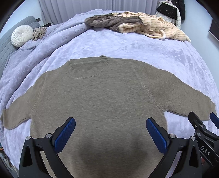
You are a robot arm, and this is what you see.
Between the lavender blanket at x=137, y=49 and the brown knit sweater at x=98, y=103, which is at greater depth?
That would be the lavender blanket.
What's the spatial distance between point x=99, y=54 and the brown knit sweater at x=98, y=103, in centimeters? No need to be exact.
Best guess: 19 centimeters.
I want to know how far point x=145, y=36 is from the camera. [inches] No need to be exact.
I'd estimate 14 inches.
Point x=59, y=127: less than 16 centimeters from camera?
yes
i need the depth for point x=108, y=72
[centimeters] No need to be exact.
It's about 25 centimeters away.
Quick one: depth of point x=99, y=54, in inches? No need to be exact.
Around 12 inches.
